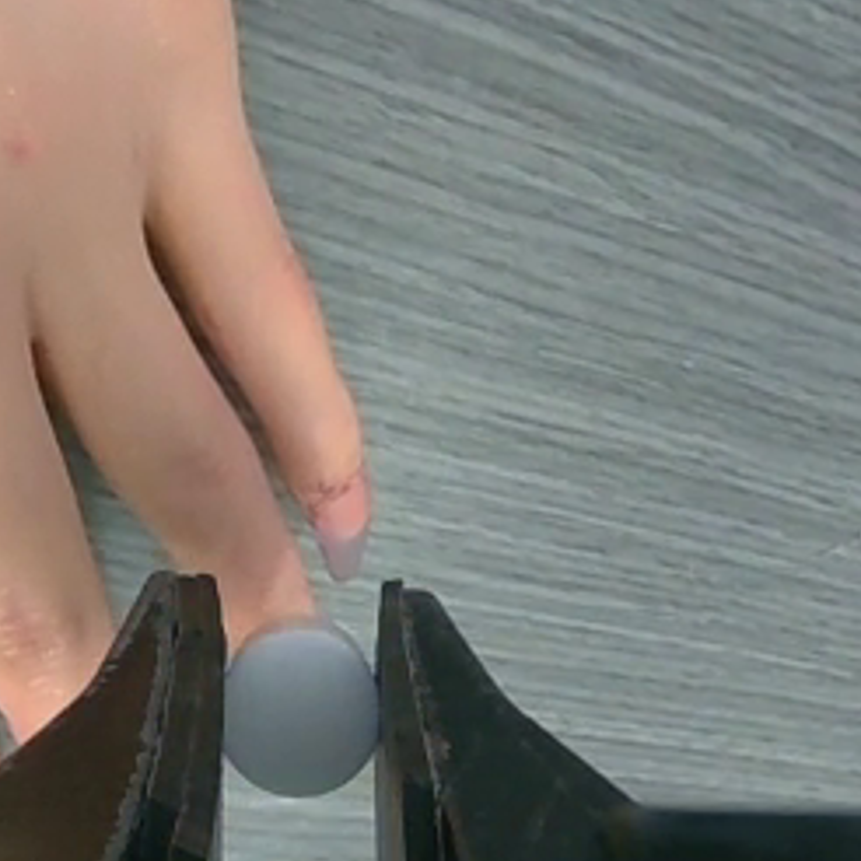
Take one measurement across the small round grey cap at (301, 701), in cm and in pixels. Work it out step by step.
True size ≈ 1.6 cm
Edges: (301, 628), (301, 796)
Apparent size = 796 - 628 = 168 px
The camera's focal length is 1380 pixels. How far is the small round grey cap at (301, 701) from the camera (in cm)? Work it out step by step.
Depth = focal length * true size / apparent size = 1380 * 1.6 / 168 = 13.1 cm
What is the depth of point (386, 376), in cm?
18.5
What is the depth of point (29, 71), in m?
0.122
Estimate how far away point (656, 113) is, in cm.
18.5
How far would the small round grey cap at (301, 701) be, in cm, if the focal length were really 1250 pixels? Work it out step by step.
Depth = focal length * true size / apparent size = 1250 * 1.6 / 168 = 11.9 cm
